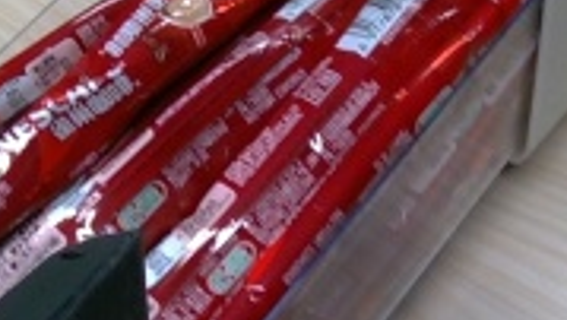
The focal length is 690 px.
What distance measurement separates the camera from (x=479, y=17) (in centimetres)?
16.1

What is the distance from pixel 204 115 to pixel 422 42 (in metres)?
0.055

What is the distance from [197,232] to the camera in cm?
15.8

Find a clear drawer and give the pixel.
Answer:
(343, 315)

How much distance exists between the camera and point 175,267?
15.6 cm

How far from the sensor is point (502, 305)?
0.653 feet

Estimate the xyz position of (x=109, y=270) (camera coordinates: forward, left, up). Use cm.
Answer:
(8.5, 2.1, -1.4)

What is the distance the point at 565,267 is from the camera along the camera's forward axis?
20.3 centimetres

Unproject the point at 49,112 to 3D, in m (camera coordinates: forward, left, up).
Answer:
(0.178, 0.057, 0.011)

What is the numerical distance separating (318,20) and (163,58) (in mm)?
41

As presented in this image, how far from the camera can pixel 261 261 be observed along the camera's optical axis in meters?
0.147

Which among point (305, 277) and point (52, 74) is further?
point (52, 74)

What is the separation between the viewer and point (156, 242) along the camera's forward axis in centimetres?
16.3

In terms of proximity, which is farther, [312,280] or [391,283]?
[391,283]

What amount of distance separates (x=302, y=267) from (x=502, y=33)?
72 millimetres

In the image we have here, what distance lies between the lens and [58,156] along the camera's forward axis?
0.590 ft

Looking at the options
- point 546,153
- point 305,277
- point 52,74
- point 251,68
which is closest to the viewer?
point 305,277

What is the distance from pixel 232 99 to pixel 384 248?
0.051 m
